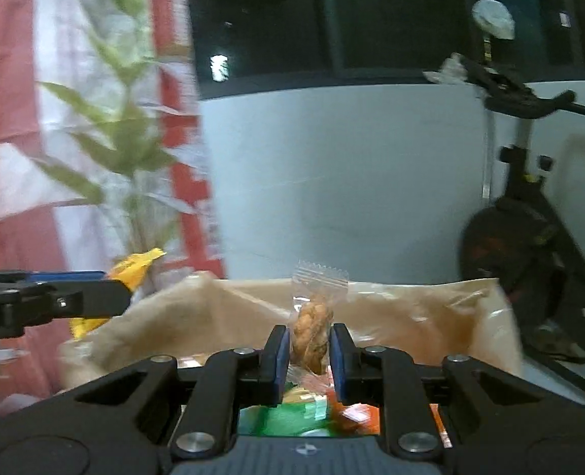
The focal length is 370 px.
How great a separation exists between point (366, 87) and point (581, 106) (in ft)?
2.490

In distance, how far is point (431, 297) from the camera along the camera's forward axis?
0.971 feet

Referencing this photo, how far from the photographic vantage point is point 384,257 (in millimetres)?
1385

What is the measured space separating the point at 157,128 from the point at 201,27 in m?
0.680

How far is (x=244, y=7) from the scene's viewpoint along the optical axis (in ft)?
3.971

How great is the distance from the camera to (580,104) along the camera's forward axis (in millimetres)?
916

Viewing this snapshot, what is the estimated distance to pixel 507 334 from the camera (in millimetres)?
202

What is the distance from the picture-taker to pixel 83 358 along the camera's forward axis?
23.5 centimetres

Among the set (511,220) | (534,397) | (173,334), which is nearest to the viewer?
(534,397)

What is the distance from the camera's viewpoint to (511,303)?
1.141 metres

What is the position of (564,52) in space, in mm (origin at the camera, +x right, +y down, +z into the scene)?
(1054, -730, 1060)

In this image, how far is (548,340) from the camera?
1075mm

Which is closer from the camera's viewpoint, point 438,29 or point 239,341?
point 239,341

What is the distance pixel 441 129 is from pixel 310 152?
0.553 meters

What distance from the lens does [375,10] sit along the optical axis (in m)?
1.333

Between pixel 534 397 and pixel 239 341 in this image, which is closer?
pixel 534 397

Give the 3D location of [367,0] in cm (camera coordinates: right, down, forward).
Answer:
(30.0, -97.6, 131.8)

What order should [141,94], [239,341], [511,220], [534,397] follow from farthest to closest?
[511,220]
[141,94]
[239,341]
[534,397]

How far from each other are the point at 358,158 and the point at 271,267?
1.561ft

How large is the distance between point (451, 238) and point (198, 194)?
106.2 centimetres

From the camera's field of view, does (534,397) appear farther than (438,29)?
No

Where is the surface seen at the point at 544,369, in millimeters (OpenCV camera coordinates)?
(894, 473, 1071)

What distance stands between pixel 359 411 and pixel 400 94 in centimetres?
127.3
